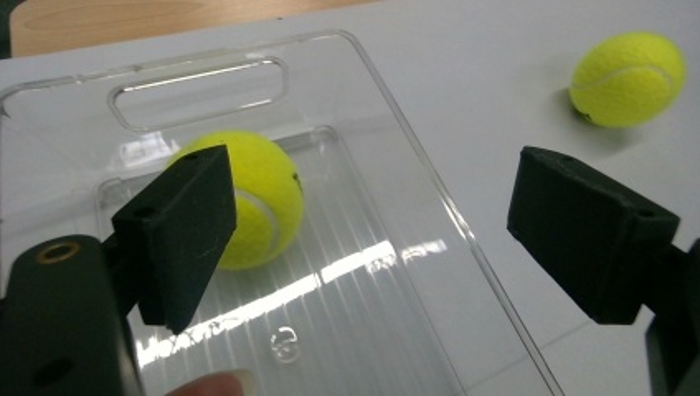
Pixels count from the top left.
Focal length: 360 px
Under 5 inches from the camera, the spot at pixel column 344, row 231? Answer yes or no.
no
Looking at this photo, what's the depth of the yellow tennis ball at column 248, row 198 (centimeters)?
15.1 centimeters
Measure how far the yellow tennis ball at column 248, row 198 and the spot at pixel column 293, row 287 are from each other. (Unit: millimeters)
66 millimeters
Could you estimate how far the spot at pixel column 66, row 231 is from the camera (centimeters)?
19.6 centimeters
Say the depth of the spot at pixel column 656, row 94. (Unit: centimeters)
23.8 centimeters
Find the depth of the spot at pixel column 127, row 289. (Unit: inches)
2.7 inches
